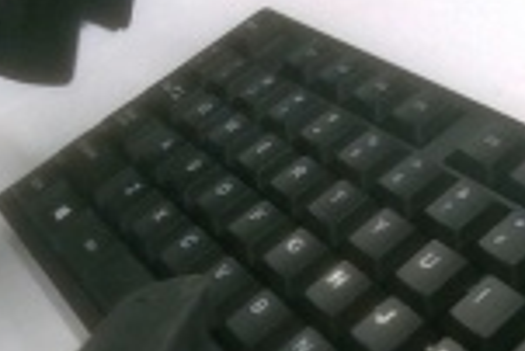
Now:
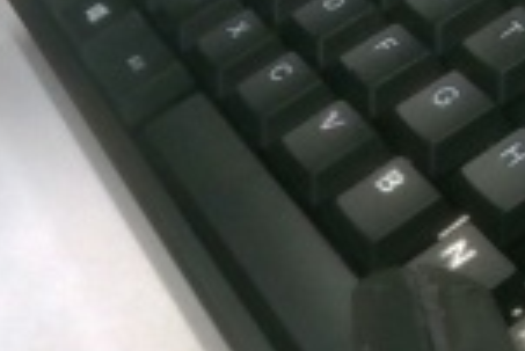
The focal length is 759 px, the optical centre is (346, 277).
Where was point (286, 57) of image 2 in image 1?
[193, 230]
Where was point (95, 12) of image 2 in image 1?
[61, 212]
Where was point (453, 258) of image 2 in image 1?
[299, 350]
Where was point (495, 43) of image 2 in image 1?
[328, 205]
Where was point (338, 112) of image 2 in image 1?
[227, 264]
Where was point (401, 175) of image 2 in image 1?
[267, 301]
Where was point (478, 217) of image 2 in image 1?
[318, 322]
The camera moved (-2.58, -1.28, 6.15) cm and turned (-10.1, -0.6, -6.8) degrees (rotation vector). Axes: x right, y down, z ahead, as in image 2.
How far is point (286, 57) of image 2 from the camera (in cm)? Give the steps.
In image 1: (193, 230)
Lens distortion: small
Without the rotation = (193, 230) rotated by (10.1, 0.6, 6.8) degrees = (212, 75)
Disparity in x = 212 - 286 = -74 px
Pixels from centre = 212 - 346 = -134 px
Depth = (focal length * move right - pixels from centre * move ahead) / disparity = (759 * (-2.58) - (-134) * 6.15) / (-74) = (-1958.22 - (-824.1)) / (-74) = -1134.12 / (-74) = 15.3 cm
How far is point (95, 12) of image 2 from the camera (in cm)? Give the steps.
In image 1: (61, 212)
Lens distortion: small
Without the rotation = (61, 212) rotated by (10.1, 0.6, 6.8) degrees = (78, 40)
Disparity in y = 40 - 12 = 28 px
Pixels from centre = 40 - 277 = -237 px
Depth = (focal length * move down - pixels from centre * move ahead) / disparity = (759 * (-1.28) - (-237) * 6.15) / 28 = (-971.52 - (-1457.55)) / 28 = 486.03 / 28 = 17.4 cm
